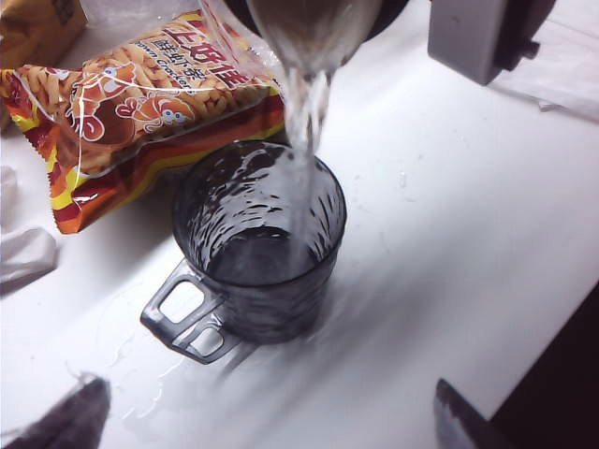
I'd like the distance from the camera to the surface at (510,32).
12.6cm
Seen from the camera, which is farther off, the snack bag located at (141,104) or the surface at (413,116)?
the surface at (413,116)
Tell me the distance from the camera to the surface at (34,324).
25.1cm
closest to cam between the surface at (37,171) and the surface at (90,34)?
the surface at (37,171)
Work out how far the surface at (247,109) is from the camera's viewpoint.
29.2cm
Tell me the distance from the viewpoint to the surface at (99,19).
36.8cm
Taking depth into account, what's the distance between the snack bag located at (141,104) and the surface at (510,32)?
20.1cm
